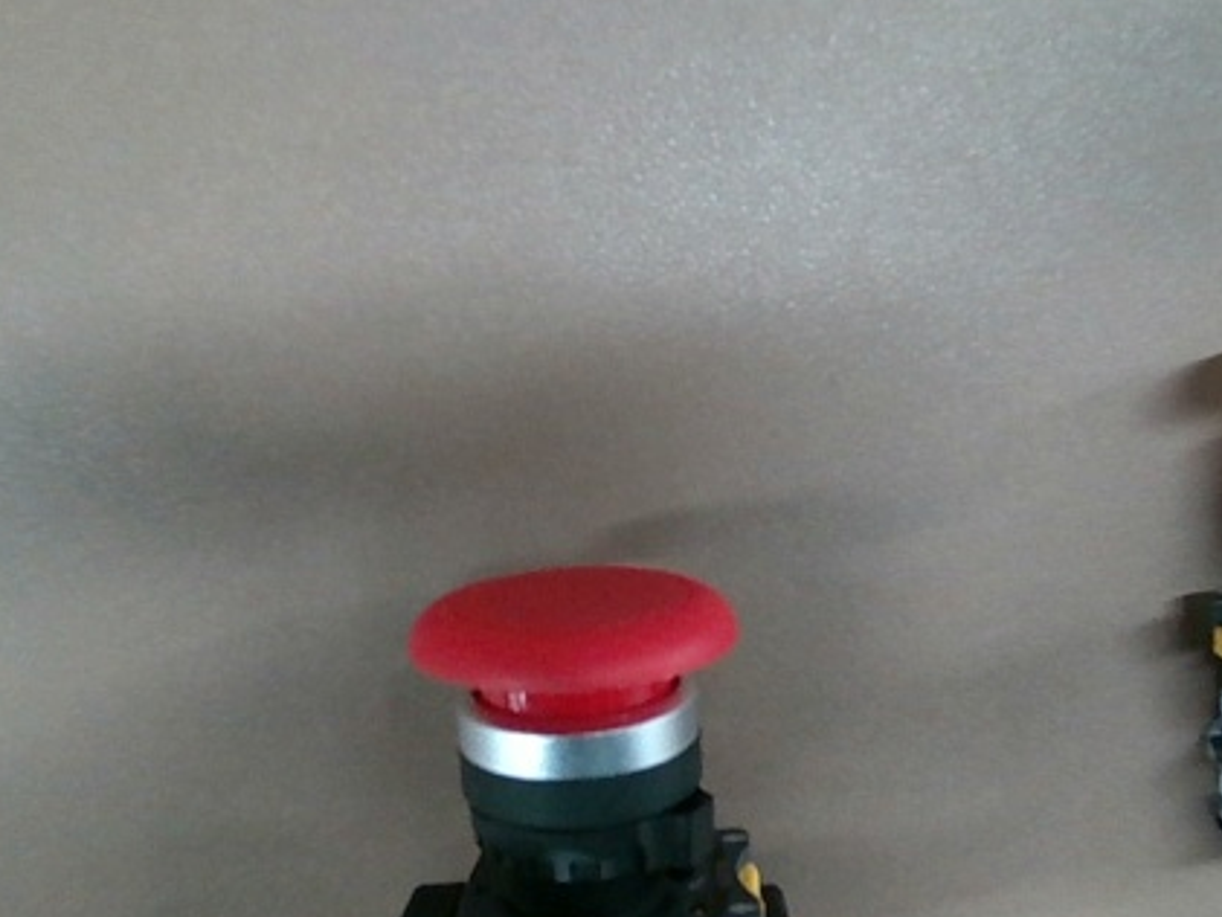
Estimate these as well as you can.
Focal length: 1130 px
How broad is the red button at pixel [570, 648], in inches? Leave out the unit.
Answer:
1.5
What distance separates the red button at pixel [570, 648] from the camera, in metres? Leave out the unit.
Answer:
0.127
